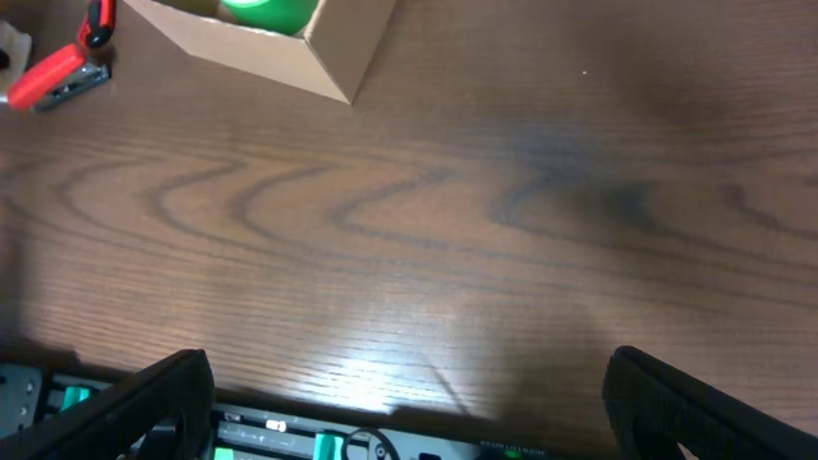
Say the green roll seen at (276, 19) is blown leftward. Does it drift toward the edge or the middle of the image?
1) the middle
2) the edge
2
Say someone nudges the green roll seen at (276, 19) straight toward the middle of the picture. Would it slide left or right?
1) left
2) right
2
